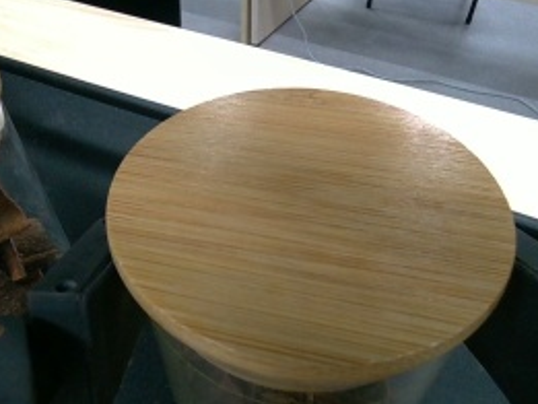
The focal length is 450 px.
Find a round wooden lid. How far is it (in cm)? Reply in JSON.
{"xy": [312, 233], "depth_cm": 6.0}
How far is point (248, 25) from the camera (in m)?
1.628
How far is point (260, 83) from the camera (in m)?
0.304
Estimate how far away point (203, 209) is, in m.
0.064
